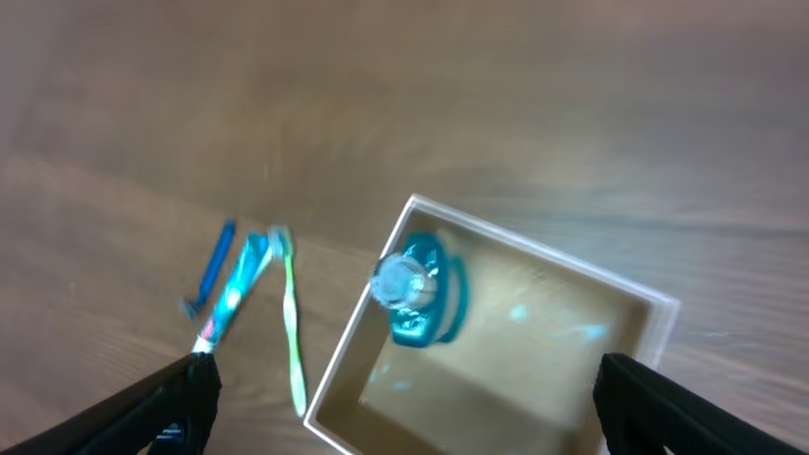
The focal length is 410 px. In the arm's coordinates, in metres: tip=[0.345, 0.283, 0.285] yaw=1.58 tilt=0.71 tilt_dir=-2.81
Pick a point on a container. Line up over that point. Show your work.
Container: at (484, 393)
Spot straight below the gripper: (485, 338)
Offset right in the picture ≈ -0.002 m
Offset up in the picture ≈ -0.048 m
Picture right, in the arm's axes = (cos(yaw), sin(yaw)) = (cos(1.58), sin(1.58)) = (-0.009, 1.000)
Picture up, in the arm's axes = (-sin(yaw), cos(yaw)) = (-1.000, -0.009)
Move = offset right * picture right + offset up * picture up = -0.002 * (-0.009, 1.000) + (-0.048) * (-1.000, -0.009) = (0.048, -0.002) m
New position = tip + move = (0.345, 0.283) + (0.048, -0.002) = (0.393, 0.281) m
Length of the move = sqrt(0.048^2 + (-0.002)^2) = 0.048 m
Lined up before the move (within 0.02 m)? 0.048 >= 0.02, so no
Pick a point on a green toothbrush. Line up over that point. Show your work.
Green toothbrush: at (279, 231)
Spot straight below the gripper: (485, 338)
Offset right in the picture ≈ -0.223 m
Offset up in the picture ≈ 0.111 m
Picture right, in the arm's axes = (cos(yaw), sin(yaw)) = (cos(1.58), sin(1.58)) = (-0.009, 1.000)
Picture up, in the arm's axes = (-sin(yaw), cos(yaw)) = (-1.000, -0.009)
Move = offset right * picture right + offset up * picture up = -0.223 * (-0.009, 1.000) + 0.111 * (-1.000, -0.009) = (-0.109, -0.224) m
New position = tip + move = (0.345, 0.283) + (-0.109, -0.224) = (0.236, 0.059) m
Length of the move = sqrt((-0.109)^2 + (-0.224)^2) = 0.249 m
Lined up before the move (within 0.02 m)? 0.249 >= 0.02, so no
